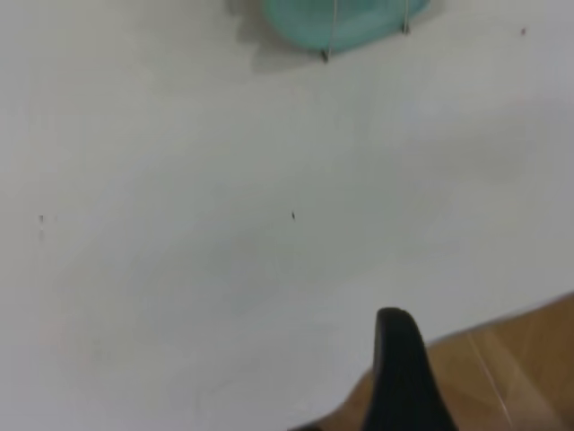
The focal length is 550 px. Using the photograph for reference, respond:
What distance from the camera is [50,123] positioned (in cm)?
51.3

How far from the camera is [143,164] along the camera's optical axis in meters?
0.49

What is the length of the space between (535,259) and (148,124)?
35.4 cm

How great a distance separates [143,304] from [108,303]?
2.8cm

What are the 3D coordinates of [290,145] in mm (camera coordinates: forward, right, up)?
(492, -3, 68)

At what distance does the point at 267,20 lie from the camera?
1.811 feet

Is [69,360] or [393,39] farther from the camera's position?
[393,39]

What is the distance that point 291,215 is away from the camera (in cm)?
46.4

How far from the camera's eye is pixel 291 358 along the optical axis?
41.5 centimetres

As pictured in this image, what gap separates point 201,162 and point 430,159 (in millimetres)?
202

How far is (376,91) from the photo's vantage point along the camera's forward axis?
511 millimetres

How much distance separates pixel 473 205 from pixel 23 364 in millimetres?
378

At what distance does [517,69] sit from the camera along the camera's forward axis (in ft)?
1.68

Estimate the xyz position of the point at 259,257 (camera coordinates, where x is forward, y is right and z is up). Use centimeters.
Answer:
(45.0, -2.7, -2.9)

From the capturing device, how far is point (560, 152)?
1.562ft

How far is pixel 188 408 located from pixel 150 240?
14.0 cm

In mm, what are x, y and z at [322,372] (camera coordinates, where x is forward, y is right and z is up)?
(410, 22, -112)

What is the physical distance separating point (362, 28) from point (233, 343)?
1.026 feet

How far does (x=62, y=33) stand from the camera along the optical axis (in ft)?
1.82

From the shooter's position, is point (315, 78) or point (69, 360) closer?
point (69, 360)

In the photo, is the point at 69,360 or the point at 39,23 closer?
the point at 69,360
